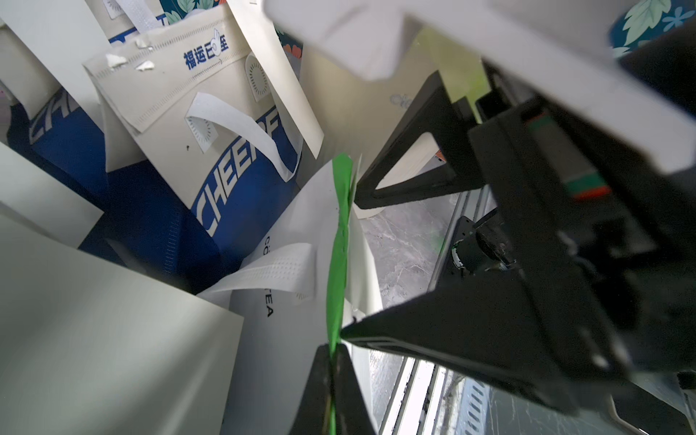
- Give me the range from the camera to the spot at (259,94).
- About 9.5 inches from the camera.
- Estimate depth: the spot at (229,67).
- I'd estimate 8.3 inches.
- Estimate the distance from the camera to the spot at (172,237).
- The depth is 9.1 inches.
